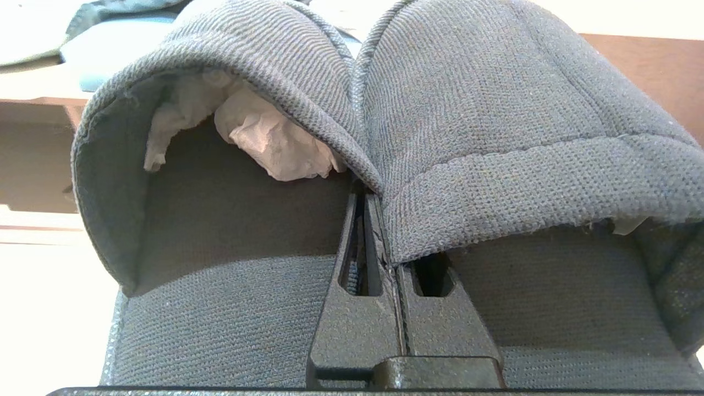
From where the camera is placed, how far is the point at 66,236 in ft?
2.955

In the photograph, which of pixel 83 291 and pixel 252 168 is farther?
pixel 83 291

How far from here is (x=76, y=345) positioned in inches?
29.18

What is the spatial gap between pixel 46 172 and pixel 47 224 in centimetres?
21.8

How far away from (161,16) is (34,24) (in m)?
0.237

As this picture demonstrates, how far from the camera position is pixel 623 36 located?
0.611 metres

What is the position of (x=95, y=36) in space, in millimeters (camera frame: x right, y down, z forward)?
(-486, -310, 671)

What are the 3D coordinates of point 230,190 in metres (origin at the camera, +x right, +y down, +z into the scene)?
(-0.060, -0.004, 0.177)

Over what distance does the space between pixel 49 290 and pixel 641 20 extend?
4.459 ft

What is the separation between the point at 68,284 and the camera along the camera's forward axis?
844mm

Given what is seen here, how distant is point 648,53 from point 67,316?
50.55 inches

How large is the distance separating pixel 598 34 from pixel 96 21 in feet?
3.154

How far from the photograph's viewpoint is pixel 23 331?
0.756m

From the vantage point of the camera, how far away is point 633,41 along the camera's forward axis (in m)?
0.611

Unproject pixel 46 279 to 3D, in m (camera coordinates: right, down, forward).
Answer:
(-0.735, 0.195, 0.850)

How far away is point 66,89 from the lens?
681 millimetres

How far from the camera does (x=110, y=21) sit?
71.1cm

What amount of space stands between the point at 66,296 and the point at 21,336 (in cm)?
10.3

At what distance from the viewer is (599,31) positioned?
0.611 m
